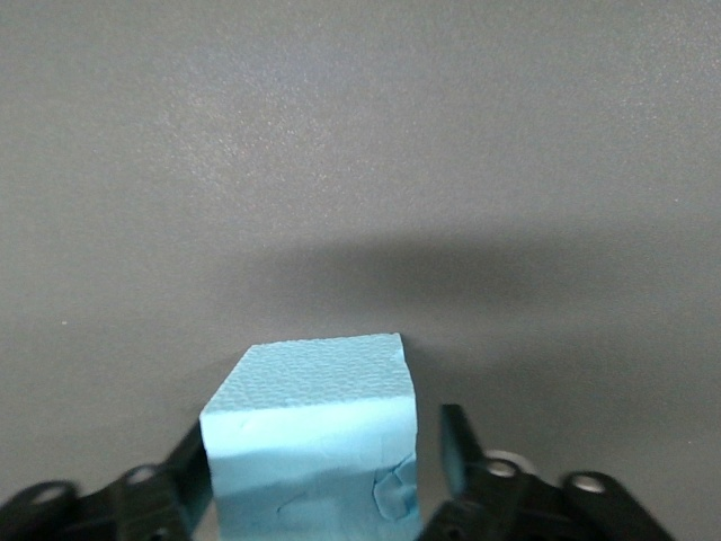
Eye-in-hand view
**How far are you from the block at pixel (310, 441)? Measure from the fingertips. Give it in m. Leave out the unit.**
0.05

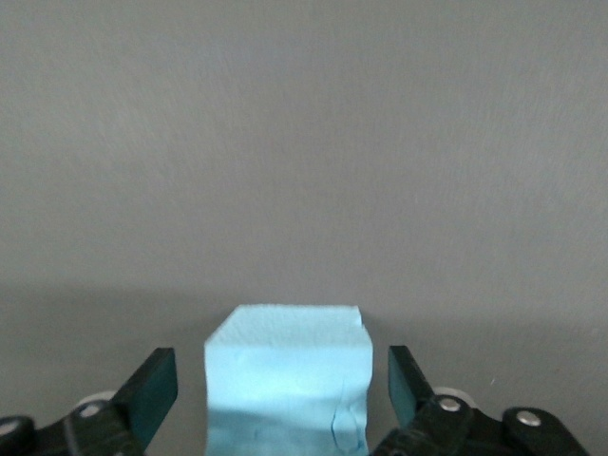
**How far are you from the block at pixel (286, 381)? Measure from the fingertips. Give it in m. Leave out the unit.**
0.03

